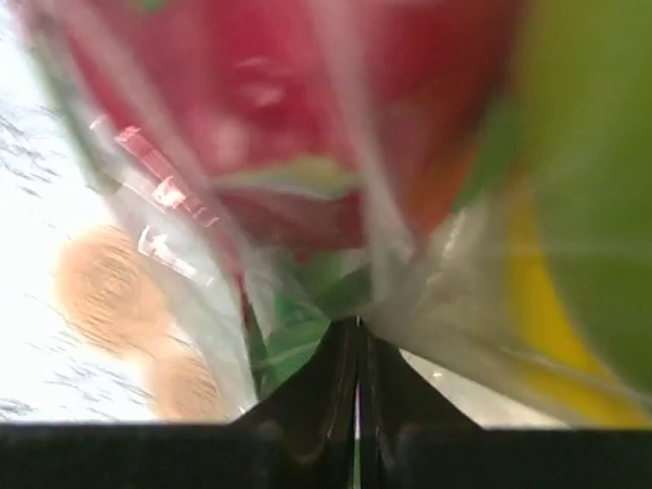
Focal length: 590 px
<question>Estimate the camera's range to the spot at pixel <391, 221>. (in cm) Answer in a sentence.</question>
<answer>The distance between the camera and the spot at pixel <391, 221> comes out to 16.1cm.</answer>
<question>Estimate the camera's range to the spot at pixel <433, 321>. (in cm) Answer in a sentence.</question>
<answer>The distance between the camera and the spot at pixel <433, 321> comes out to 16.8cm.</answer>
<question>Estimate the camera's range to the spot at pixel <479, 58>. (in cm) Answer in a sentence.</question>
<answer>The distance between the camera and the spot at pixel <479, 58> comes out to 15.4cm.</answer>
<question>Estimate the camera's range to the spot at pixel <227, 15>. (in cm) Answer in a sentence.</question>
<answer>The distance between the camera and the spot at pixel <227, 15> comes out to 16.0cm.</answer>
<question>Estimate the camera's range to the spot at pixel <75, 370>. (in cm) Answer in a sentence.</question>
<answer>The distance between the camera and the spot at pixel <75, 370> comes out to 19.0cm.</answer>
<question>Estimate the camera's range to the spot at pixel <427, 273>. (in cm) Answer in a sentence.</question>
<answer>The distance between the camera and the spot at pixel <427, 273> comes out to 16.5cm.</answer>
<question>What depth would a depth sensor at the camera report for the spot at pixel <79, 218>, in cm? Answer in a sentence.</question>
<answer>The estimated depth of the spot at pixel <79, 218> from the camera is 17.8cm.</answer>
